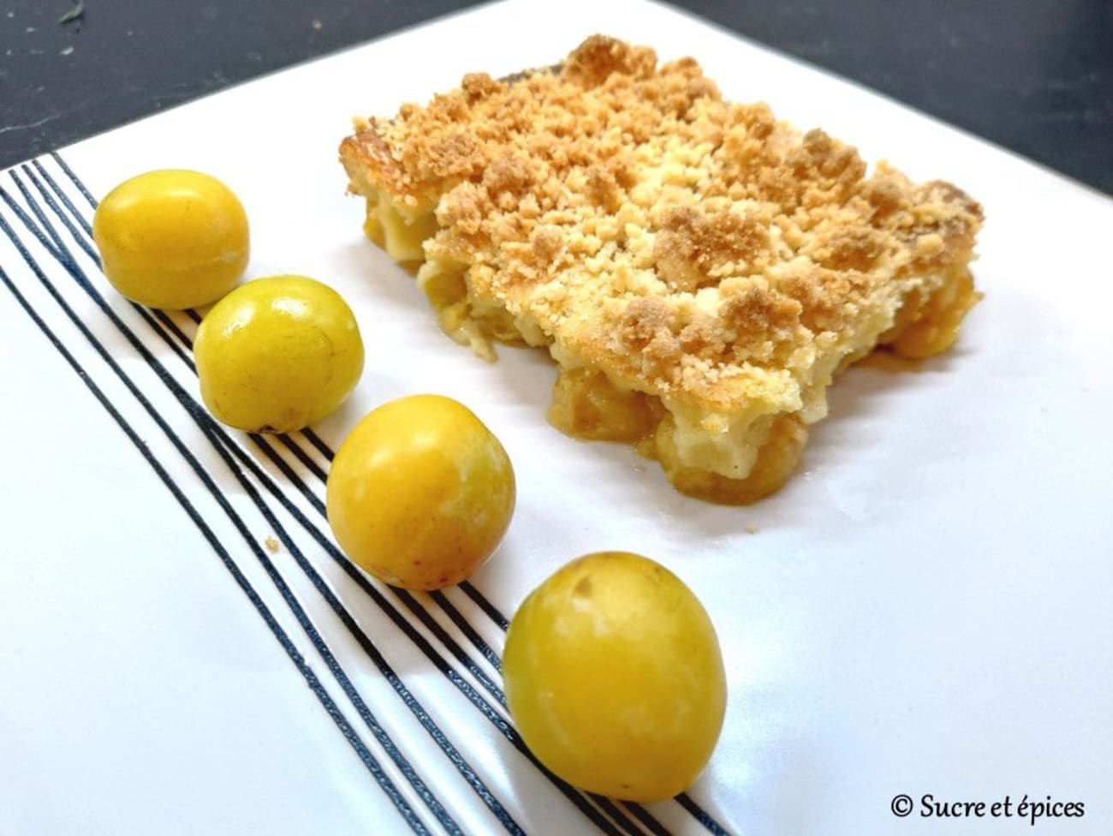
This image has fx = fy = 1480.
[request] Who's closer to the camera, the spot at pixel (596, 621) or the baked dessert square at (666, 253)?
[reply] the spot at pixel (596, 621)
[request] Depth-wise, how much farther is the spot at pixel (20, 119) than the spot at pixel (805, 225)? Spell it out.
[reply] six centimetres
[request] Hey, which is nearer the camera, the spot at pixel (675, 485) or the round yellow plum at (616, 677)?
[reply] the round yellow plum at (616, 677)
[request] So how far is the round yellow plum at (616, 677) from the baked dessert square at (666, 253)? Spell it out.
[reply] eight centimetres
